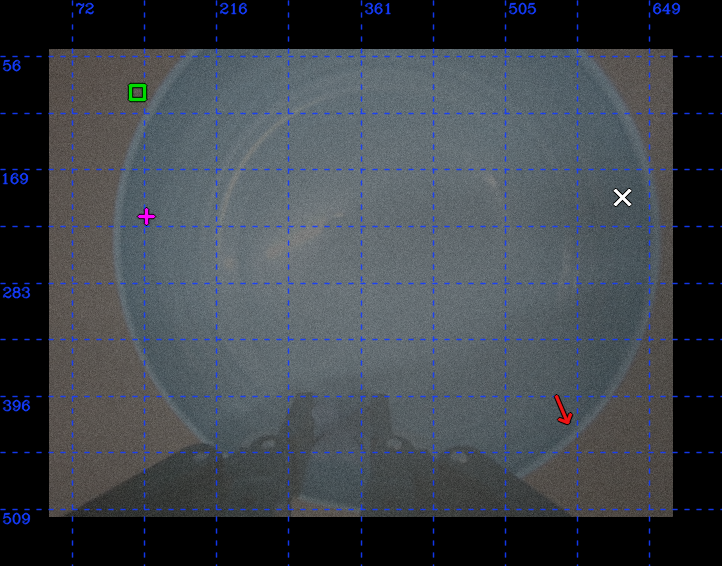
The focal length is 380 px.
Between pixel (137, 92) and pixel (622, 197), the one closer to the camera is pixel (622, 197).
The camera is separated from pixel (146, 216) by 15.1cm.
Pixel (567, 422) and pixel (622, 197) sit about 8.5cm from each other.
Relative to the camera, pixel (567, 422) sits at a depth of 14.2cm.
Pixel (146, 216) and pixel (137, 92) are 6.0cm apart.
